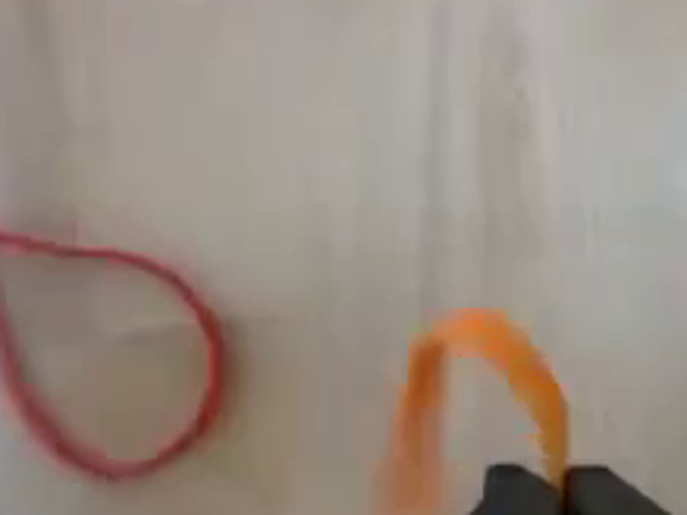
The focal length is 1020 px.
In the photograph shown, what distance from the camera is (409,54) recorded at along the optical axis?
0.153m

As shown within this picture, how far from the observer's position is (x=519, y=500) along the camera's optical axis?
0.305ft

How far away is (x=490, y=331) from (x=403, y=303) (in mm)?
14

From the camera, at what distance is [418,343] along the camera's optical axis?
15.0 centimetres

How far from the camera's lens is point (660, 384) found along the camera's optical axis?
14.4 centimetres

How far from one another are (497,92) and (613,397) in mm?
48

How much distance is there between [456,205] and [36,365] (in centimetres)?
6.8

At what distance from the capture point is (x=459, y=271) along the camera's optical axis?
0.150 metres

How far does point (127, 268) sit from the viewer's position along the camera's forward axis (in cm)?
15.8

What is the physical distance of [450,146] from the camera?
0.496 ft

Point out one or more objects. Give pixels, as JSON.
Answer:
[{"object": "orange rubber band", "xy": [478, 384]}]

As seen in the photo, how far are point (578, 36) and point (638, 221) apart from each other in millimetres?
29

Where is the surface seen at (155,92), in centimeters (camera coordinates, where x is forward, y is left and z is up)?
(15.9, 2.8, 2.4)

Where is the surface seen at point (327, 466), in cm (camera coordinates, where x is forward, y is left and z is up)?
(15.2, 0.2, -3.1)

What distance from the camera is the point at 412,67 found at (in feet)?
0.501
